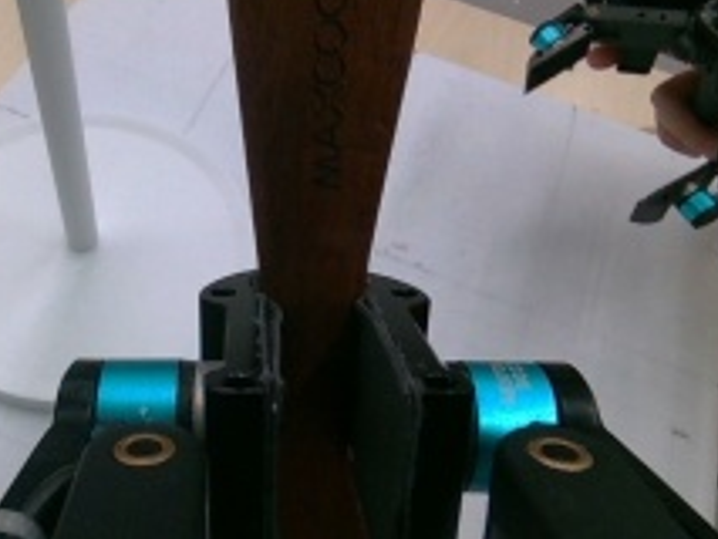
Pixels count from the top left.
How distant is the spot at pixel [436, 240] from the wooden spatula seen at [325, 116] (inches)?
Somewhere around 16.3 in.
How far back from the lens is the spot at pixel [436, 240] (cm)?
Its depth is about 49.0 cm.
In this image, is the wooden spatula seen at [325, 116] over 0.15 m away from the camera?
no
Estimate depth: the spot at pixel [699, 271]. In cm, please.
Maybe 52.8 cm.
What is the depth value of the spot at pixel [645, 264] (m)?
0.521 m from the camera.
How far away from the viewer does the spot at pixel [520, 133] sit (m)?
The depth is 0.564 m.
